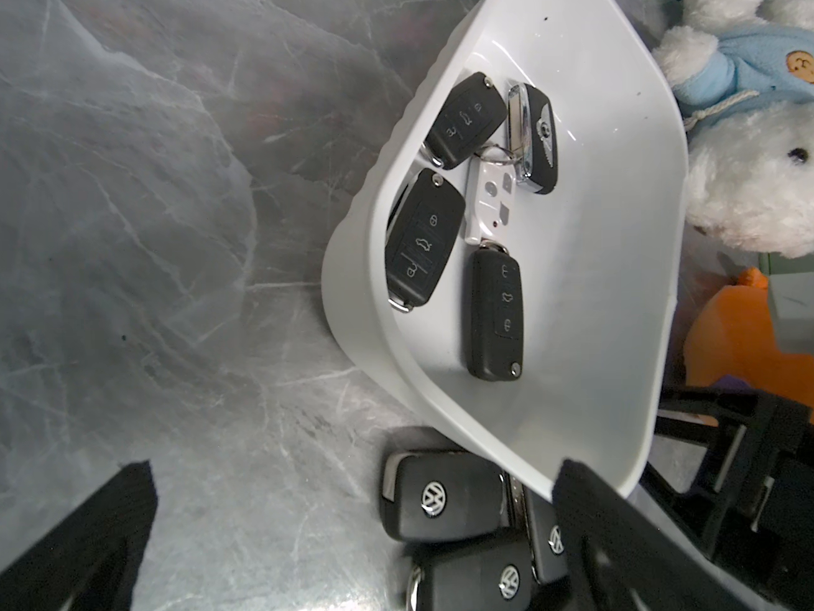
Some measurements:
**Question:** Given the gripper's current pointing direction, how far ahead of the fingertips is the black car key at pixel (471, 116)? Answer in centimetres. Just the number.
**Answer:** 17.4

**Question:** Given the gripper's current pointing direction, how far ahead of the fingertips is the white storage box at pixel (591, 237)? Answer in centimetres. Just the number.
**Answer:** 17.7

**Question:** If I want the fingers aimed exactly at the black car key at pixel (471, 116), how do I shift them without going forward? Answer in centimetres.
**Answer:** right: 6.0, up: 4.5

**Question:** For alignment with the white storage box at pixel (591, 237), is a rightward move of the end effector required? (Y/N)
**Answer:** Y.

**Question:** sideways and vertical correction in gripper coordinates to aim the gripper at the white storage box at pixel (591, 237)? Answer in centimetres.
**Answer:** right: 14.6, down: 2.7

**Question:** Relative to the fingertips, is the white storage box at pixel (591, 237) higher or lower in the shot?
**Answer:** Higher.

